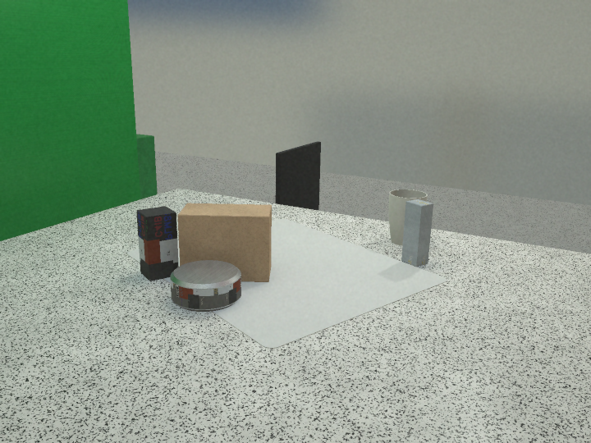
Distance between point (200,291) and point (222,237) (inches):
4
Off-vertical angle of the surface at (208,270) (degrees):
90
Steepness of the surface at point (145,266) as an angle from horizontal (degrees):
90
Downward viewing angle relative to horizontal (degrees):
17
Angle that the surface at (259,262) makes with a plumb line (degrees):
0
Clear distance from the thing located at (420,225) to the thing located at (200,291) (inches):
10
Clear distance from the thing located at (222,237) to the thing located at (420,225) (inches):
8
